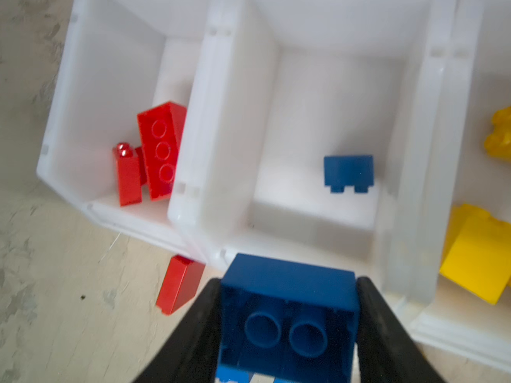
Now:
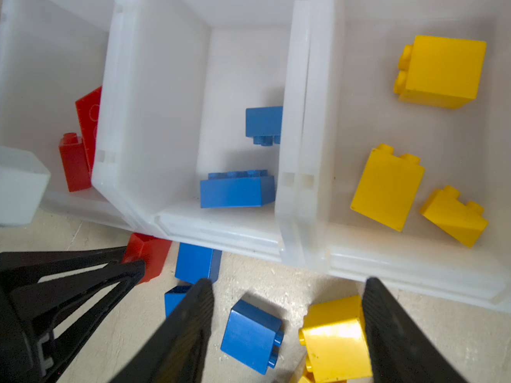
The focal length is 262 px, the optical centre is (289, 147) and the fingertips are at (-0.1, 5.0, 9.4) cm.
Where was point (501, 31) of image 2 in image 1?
out of view
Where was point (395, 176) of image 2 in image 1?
[493, 245]
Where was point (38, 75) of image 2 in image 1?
[100, 80]
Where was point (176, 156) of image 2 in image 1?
[240, 186]
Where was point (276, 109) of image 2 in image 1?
[363, 160]
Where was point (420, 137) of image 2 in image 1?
[508, 197]
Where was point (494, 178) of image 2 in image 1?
out of view
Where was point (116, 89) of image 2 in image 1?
[202, 119]
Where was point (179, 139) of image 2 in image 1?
[246, 169]
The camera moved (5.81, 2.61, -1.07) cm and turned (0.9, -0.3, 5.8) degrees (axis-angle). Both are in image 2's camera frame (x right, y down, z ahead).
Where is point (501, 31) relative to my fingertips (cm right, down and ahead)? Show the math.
Same point in image 1: out of view, so can't triangulate
Estimated depth: about 16.6 cm
Right of the camera: about 13.5 cm
Down from the camera: about -6.9 cm
From the fingertips = (right, down, depth) - fingertips = (13.5, -6.9, 16.6) - (-0.1, 5.0, 9.4) = (13.6, -11.9, 7.2) cm
Would closing now pinch that exact spot? no
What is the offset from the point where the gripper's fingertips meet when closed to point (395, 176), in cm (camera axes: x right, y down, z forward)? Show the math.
Same point in image 1: (493, 245)
Lens distortion: small
Corrected for the turn = (493, 245) rotated by (-0.9, 0.3, -5.8) degrees = (505, 229)
Disparity in x = 505 - 395 = 110 px
Pixels from centre = 505 - 289 = 216 px
Depth = (focal length * move right - pixels from centre * move ahead) / disparity = (262 * 5.81 - 216 * (-1.07)) / 110 = (1522.22 - (-231.12)) / 110 = 1753.34 / 110 = 15.9 cm
Right of the camera = (x - centre x) * depth / focal length = (395 - 289) * 15.9 / 262 = 6.4 cm
Down from the camera = (y - centre y) * depth / focal length = (176 - 147) * 15.9 / 262 = 1.8 cm
From the fingertips = (right, down, depth) - fingertips = (6.4, 1.8, 15.9) - (-0.1, 5.0, 9.4) = (6.5, -3.2, 6.5) cm
Would closing now pinch that exact spot? no
